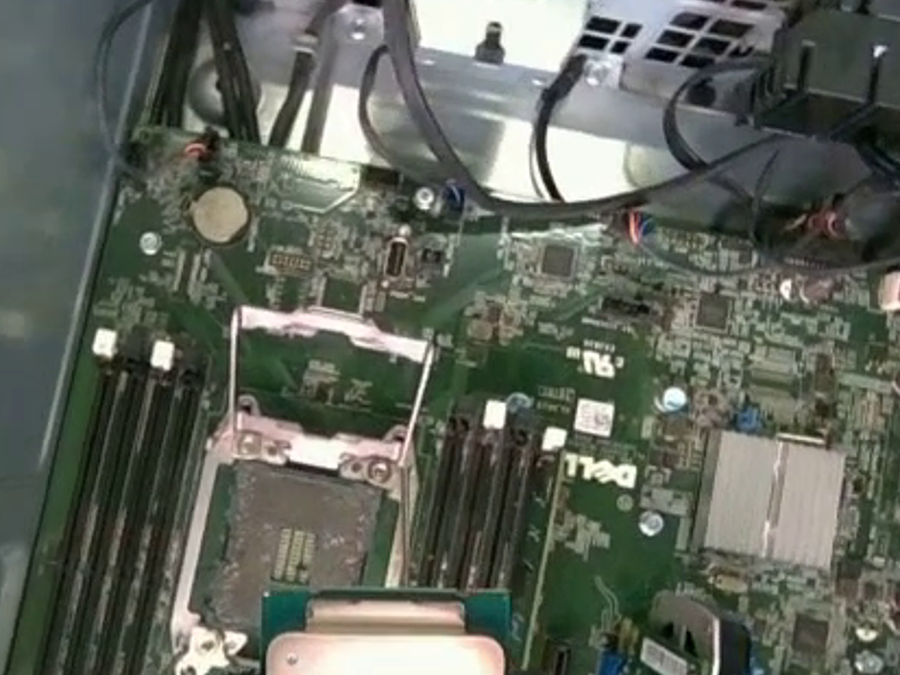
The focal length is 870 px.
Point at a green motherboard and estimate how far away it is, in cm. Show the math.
Position in the image: (659, 451)
Endpoints: (59, 441), (891, 592)
Apparent span = √((891 − 59)² + (592 − 441)²) = 846 px
Actual span ≈ 29.8 cm
Distance from the camera = focal length × actual span ÷ apparent span = 870 × 29.8 ÷ 846 = 30.6 cm
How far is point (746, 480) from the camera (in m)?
0.295
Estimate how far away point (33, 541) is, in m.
0.306
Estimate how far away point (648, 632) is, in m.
0.273
